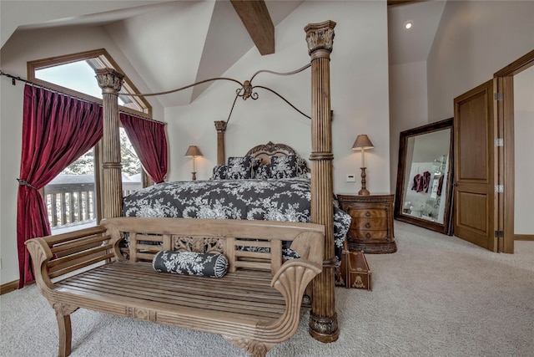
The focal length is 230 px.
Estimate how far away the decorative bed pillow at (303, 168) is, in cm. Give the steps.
Endpoints: (299, 155), (299, 176)
True size ≈ 33.2 cm
Size in the image = 176 - 155 = 21 px
Depth = focal length * true size / size in the image = 230 * 33.2 / 21 = 363.6 cm
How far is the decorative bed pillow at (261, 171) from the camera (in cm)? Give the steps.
Endpoints: (254, 173), (270, 173)
True size ≈ 23.3 cm
Size in the image = 270 - 254 = 16 px
Depth = focal length * true size / size in the image = 230 * 23.3 / 16 = 334.9 cm
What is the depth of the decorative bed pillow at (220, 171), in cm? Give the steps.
Endpoints: (212, 172), (227, 172)
True size ≈ 22.3 cm
Size in the image = 227 - 212 = 15 px
Depth = focal length * true size / size in the image = 230 * 22.3 / 15 = 341.9 cm
